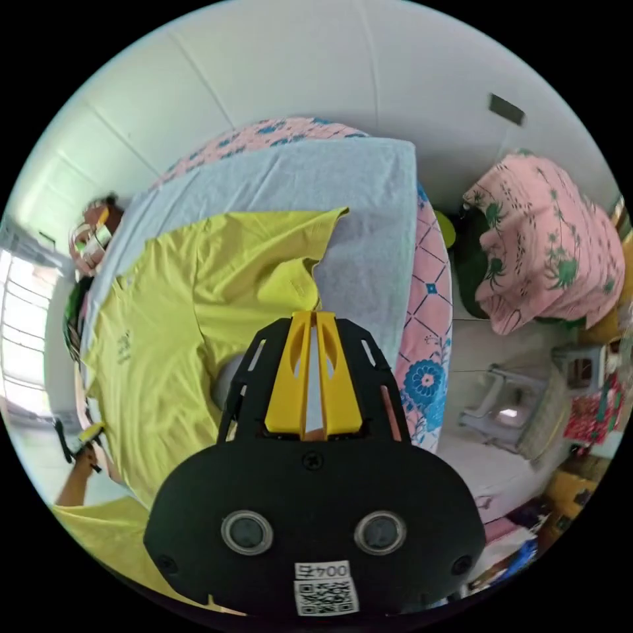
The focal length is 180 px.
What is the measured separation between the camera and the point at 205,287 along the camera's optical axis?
268 millimetres

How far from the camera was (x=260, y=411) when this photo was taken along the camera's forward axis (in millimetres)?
62

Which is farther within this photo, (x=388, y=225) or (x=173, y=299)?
(x=173, y=299)

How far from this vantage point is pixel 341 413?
0.063 m

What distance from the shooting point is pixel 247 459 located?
0.044 metres

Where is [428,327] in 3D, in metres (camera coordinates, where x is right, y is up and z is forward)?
(0.138, -0.007, 0.207)

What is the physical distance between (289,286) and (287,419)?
192 mm

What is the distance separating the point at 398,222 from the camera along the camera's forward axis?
0.766 ft

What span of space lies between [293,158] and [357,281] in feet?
1.107

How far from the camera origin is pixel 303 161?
11.97 inches

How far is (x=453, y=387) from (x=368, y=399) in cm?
131.4

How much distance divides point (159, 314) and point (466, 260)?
55.80 inches

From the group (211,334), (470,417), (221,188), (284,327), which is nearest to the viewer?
(284,327)

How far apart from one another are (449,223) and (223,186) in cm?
118.7

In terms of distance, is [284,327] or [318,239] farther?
[318,239]

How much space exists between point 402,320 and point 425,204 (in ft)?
0.674

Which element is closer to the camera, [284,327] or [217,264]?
[284,327]

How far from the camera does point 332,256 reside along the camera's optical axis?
0.803ft

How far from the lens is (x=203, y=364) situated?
0.769 ft

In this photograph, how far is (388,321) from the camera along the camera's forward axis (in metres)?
0.214

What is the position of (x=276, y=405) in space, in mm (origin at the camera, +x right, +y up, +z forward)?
(-16, -32, 65)

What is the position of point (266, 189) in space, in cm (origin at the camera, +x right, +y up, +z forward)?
(-10.4, 26.3, 30.6)

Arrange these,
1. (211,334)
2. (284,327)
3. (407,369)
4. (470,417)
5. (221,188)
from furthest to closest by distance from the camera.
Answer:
(470,417), (221,188), (211,334), (407,369), (284,327)
